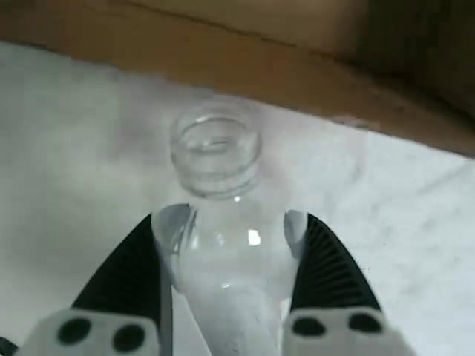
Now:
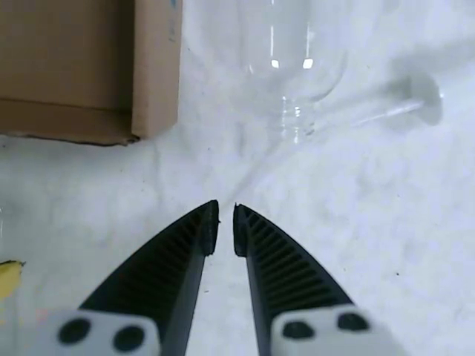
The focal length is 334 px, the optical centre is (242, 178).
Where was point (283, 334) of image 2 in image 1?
on the gripper
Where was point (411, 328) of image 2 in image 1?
out of view
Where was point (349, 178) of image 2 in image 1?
out of view
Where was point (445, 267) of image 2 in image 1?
out of view
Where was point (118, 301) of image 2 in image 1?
on the gripper
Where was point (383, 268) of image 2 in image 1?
out of view
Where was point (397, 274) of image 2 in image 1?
out of view
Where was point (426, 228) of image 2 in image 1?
out of view
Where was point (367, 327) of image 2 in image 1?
on the gripper
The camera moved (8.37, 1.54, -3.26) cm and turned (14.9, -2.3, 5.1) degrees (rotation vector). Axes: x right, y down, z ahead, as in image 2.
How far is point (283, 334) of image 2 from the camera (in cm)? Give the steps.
Match in image 1: it moves with the camera, so can't triangulate
Depth: about 7.6 cm
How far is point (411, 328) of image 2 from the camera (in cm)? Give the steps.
Match in image 1: out of view, so can't triangulate
Depth: about 18.3 cm
